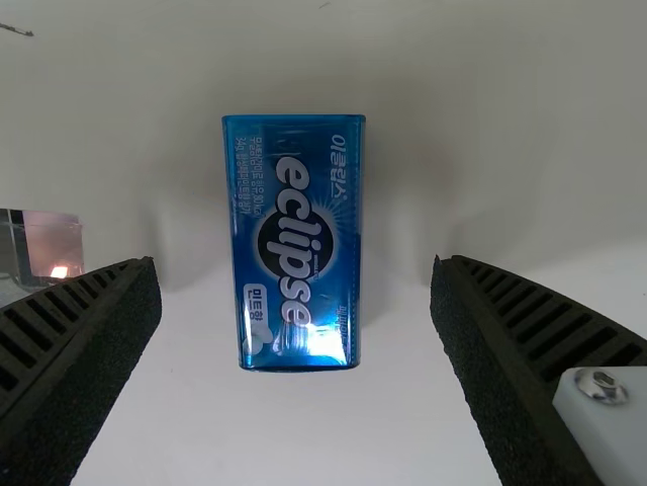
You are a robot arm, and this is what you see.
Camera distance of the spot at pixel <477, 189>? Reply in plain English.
The z-distance from the camera to the spot at pixel <477, 189> is 0.135 metres.
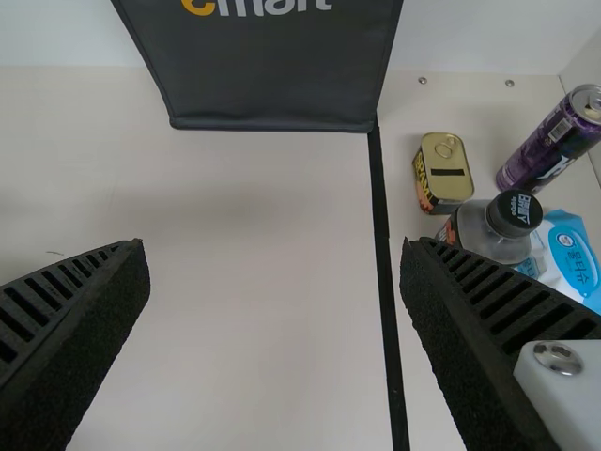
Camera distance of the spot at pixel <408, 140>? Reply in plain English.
The z-distance from the camera to the spot at pixel <408, 140> is 0.549 metres.
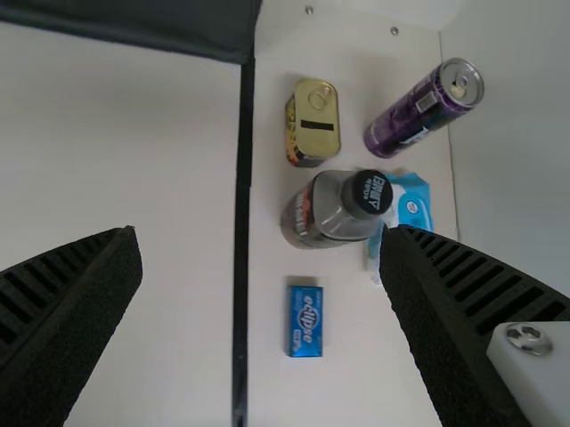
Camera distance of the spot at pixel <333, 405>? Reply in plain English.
The z-distance from the camera to the spot at pixel <333, 405> is 0.406 metres.
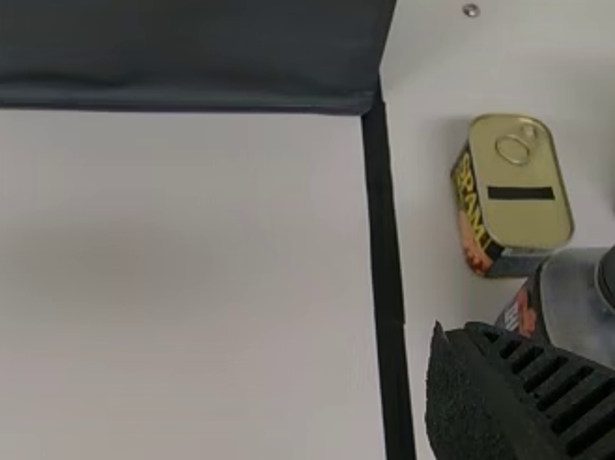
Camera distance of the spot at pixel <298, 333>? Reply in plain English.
The z-distance from the camera to the spot at pixel <298, 333> is 0.472 metres.
